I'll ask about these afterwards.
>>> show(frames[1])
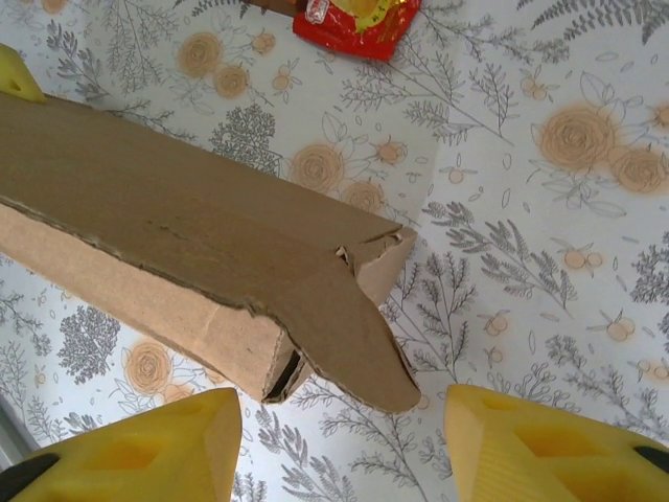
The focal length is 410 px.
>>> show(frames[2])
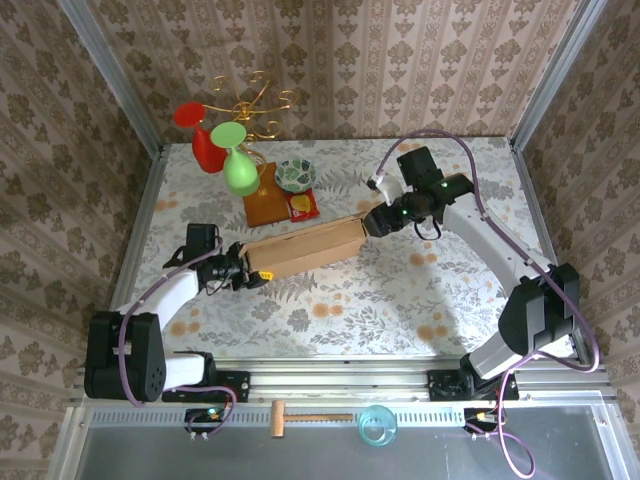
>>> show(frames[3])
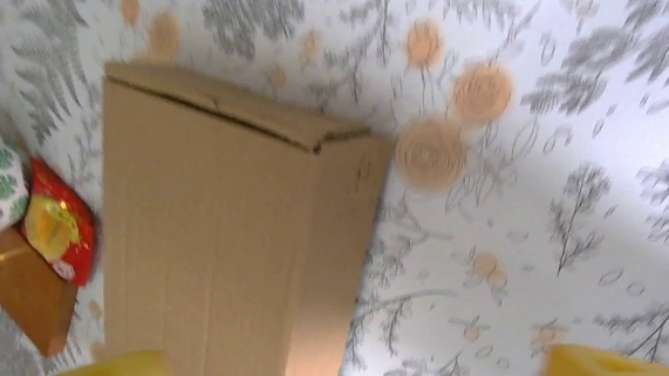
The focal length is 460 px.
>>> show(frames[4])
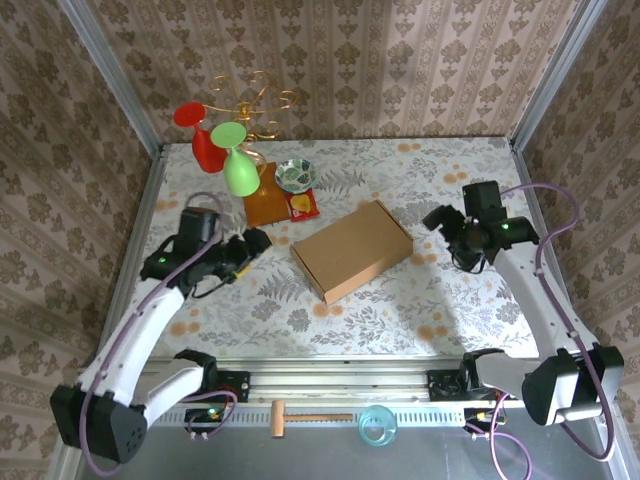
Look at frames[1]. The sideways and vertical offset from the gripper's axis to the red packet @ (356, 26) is 15 mm to the right and 94 mm up.
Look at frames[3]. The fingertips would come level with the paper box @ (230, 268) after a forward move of 146 mm.
